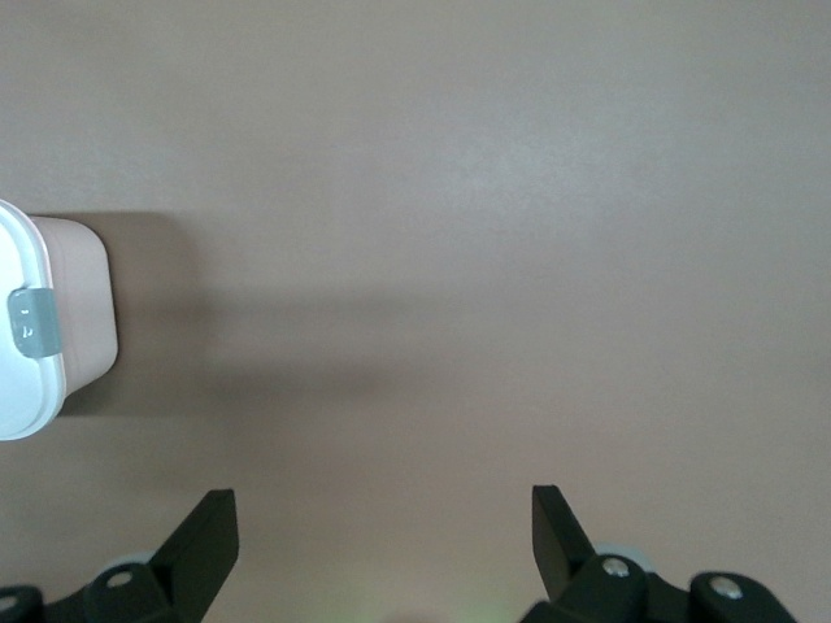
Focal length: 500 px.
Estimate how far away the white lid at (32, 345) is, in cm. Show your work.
Physical size ≈ 20.5 cm
Edges: (32, 223), (32, 432)
Apparent size = 432 - 223 = 209 px
Distance = focal length × physical size / apparent size = 500 × 20.5 / 209 = 49.0 cm
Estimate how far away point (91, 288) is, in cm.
56.2
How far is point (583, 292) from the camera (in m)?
0.591
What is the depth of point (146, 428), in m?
0.647
